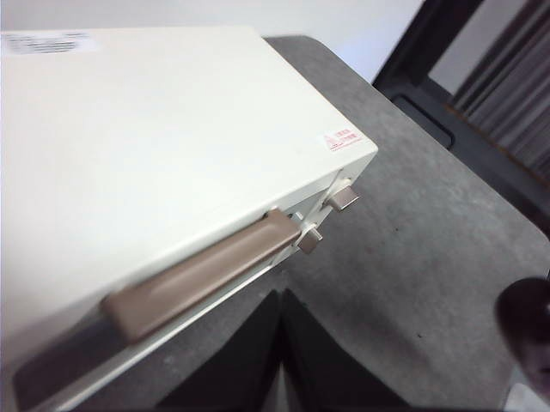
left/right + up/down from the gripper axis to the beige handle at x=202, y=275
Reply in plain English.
It's 4.6 cm to the left and 4.4 cm down.
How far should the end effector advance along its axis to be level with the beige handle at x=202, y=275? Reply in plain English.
Approx. 9.0 cm.
